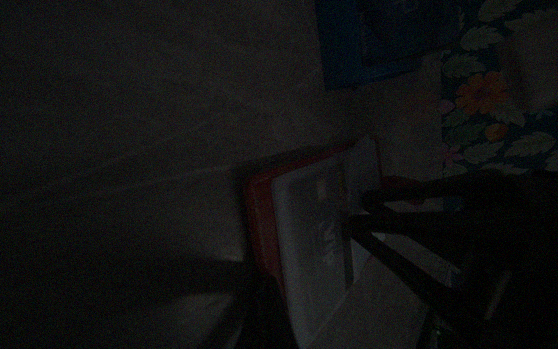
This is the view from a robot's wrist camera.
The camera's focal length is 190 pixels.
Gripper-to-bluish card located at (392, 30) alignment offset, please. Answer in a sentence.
Adjust 7.3 centimetres to the right and 10.8 centimetres up.
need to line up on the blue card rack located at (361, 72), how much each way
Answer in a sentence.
Move the gripper 5.7 centimetres to the right and 8.7 centimetres up.
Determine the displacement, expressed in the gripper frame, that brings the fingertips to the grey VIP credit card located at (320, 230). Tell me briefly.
2.9 centimetres to the right, 0.8 centimetres up and 2.7 centimetres forward.
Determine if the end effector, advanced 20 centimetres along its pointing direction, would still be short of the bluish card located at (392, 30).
no
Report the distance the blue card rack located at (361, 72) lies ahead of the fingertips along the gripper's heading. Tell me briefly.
7.4 centimetres in the pointing direction.
